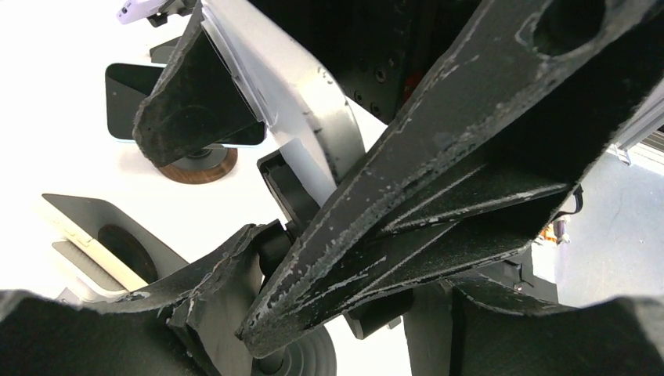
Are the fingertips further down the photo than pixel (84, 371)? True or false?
false
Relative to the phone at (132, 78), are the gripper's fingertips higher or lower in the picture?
lower
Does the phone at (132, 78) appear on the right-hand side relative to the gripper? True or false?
false
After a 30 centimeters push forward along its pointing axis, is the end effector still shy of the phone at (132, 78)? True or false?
false
